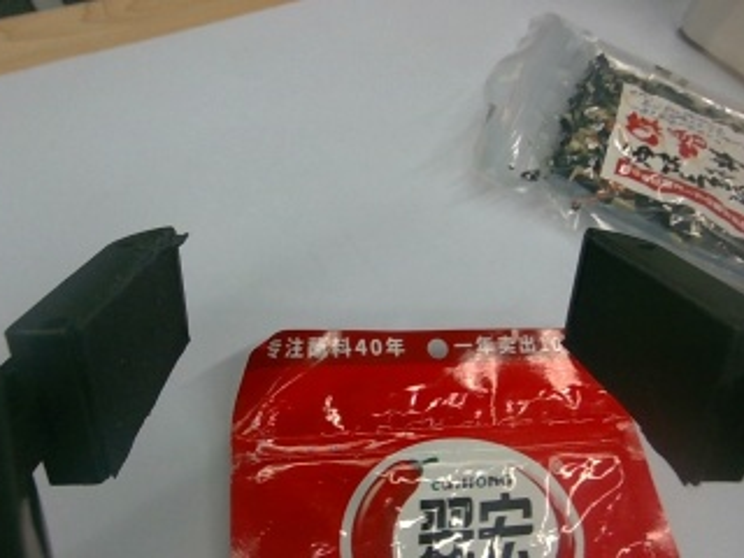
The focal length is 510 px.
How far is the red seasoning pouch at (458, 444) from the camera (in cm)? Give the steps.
True size ≈ 15.5 cm
Endpoints: (233, 444), (638, 444)
Apparent size = 638 - 233 = 405 px
Depth = focal length · true size / apparent size = 510 · 15.5 / 405 = 19.5 cm
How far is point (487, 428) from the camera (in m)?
0.189
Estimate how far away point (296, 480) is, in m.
0.167
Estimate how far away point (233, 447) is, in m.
0.169
